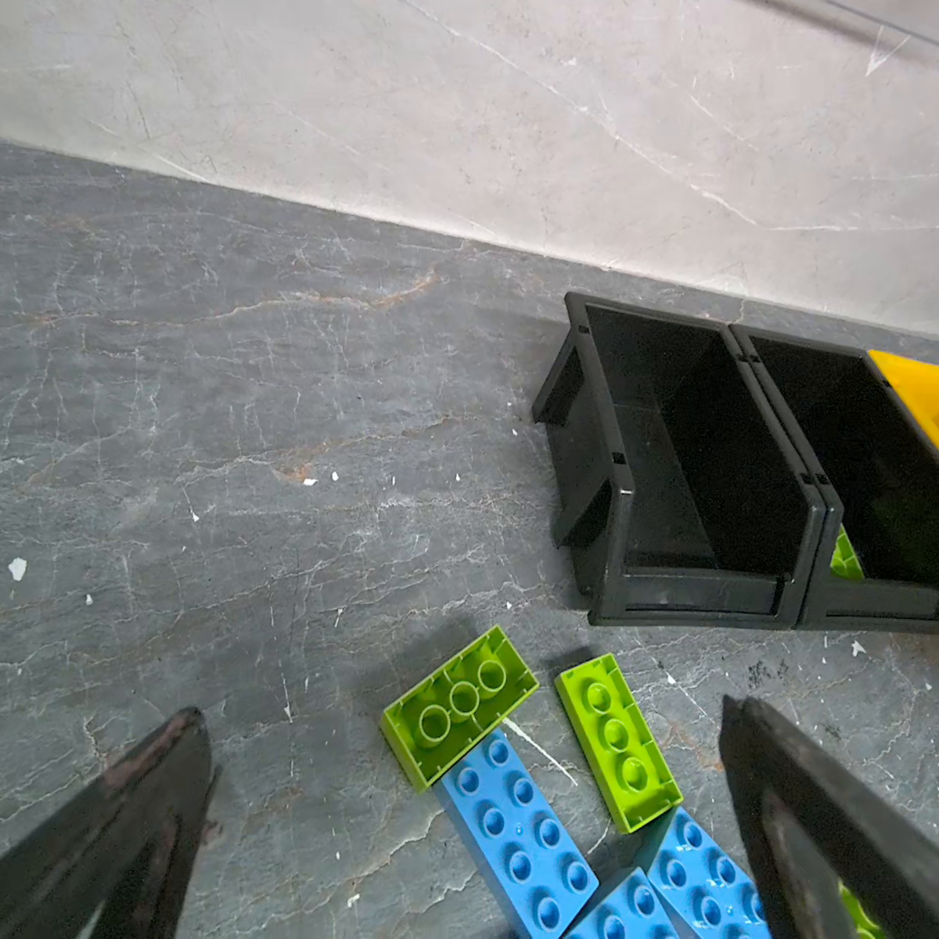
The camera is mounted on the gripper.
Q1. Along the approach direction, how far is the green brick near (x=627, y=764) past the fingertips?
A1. 9.1 centimetres

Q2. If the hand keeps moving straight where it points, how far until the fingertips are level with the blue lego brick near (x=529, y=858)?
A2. 5.0 centimetres

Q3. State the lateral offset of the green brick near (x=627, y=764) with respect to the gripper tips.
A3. 7.2 centimetres right

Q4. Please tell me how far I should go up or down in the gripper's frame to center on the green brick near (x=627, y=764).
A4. 14.2 centimetres down

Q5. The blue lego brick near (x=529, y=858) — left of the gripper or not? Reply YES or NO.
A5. NO

